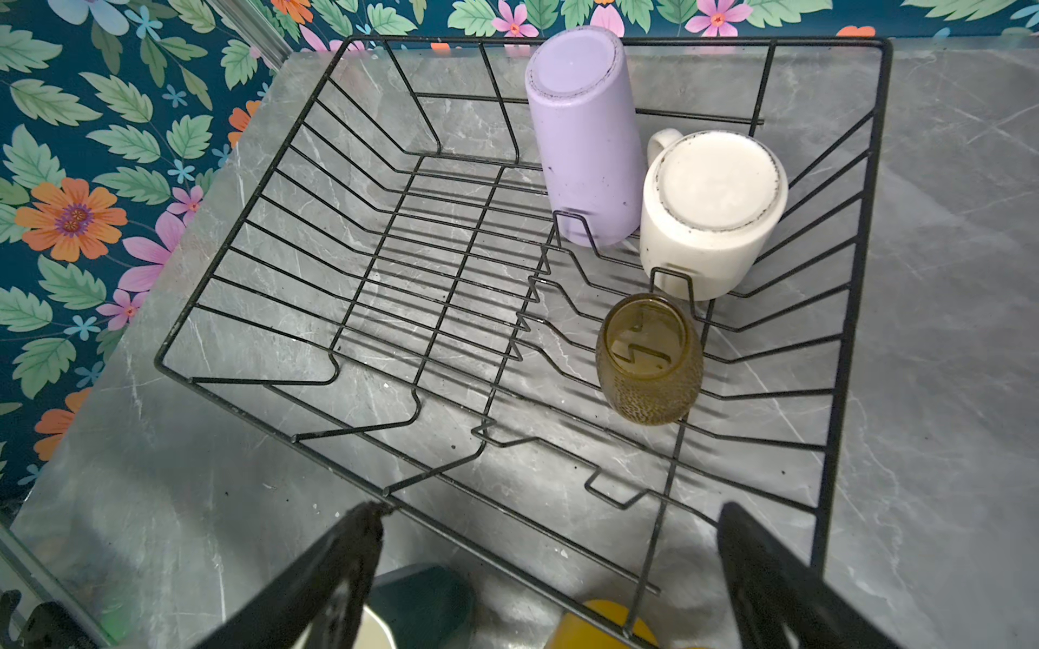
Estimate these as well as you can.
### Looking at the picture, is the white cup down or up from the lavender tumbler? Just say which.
down

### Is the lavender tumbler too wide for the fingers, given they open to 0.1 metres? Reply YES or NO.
NO

